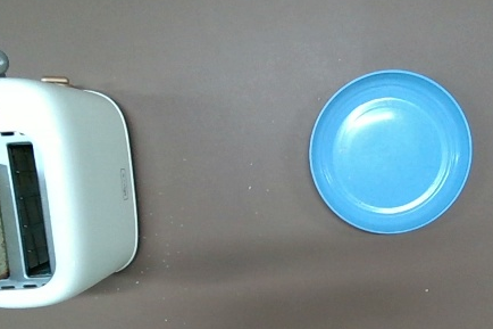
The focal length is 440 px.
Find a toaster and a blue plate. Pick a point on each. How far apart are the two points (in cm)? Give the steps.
Toaster: at (53, 137), depth ≈ 40.9 cm
Blue plate: at (391, 137), depth ≈ 55.2 cm
Gap across the image ≈ 34.7 cm
Depth gap = 55.2 − 40.9 = 14.3 cm
Distance = √(gap across the image² + depth gap²) = √(34.7² + 14.3²) = 37.5 cm
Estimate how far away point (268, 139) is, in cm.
56.3
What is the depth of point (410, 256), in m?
0.581
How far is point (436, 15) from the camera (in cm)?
53.9
